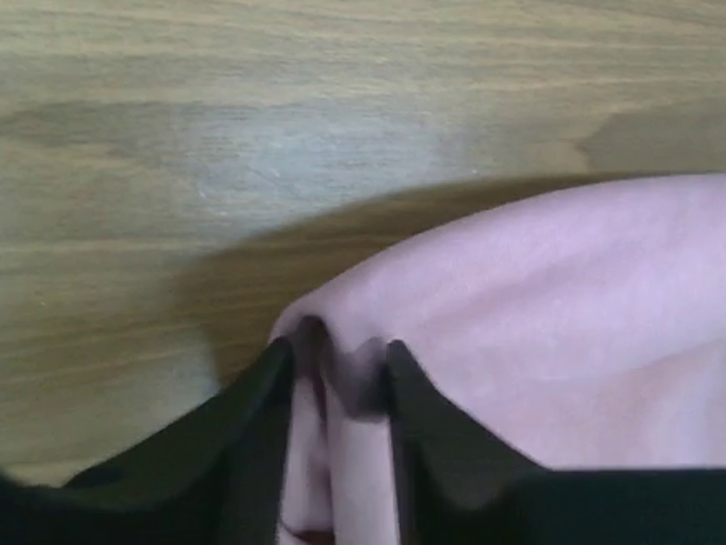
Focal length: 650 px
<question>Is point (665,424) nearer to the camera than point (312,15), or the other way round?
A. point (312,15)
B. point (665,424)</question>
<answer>A</answer>
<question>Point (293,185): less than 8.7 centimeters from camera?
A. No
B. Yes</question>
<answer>A</answer>
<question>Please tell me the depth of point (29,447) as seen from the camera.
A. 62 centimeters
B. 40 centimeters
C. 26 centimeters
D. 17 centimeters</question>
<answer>D</answer>
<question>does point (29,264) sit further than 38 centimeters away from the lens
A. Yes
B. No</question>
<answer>B</answer>
